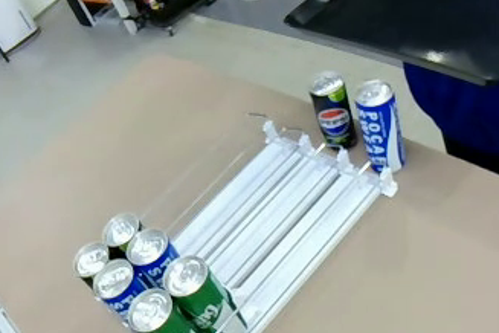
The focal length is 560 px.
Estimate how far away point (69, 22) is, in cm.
358.0
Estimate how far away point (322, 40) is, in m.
2.552
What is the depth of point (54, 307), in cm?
80.5
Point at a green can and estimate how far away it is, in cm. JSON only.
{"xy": [193, 286], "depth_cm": 56.8}
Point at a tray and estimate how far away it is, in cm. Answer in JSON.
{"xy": [458, 19], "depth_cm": 76.3}
